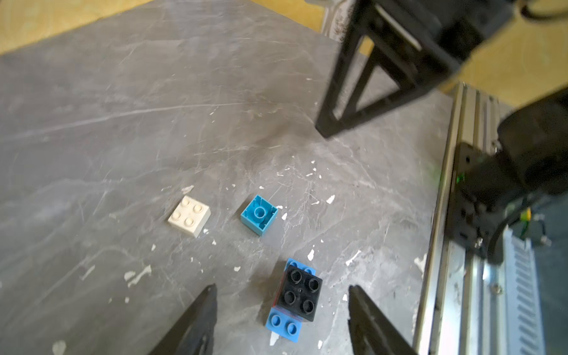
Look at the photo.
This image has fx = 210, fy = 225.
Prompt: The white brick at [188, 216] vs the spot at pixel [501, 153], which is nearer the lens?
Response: The white brick at [188, 216].

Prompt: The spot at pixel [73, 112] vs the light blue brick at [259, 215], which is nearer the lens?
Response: The light blue brick at [259, 215].

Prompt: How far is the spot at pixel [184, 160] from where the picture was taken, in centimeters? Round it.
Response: 29 cm.

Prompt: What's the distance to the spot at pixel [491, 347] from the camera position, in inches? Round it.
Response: 9 in.

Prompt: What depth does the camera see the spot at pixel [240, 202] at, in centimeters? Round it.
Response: 27 cm.

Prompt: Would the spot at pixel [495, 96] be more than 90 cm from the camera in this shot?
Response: No.

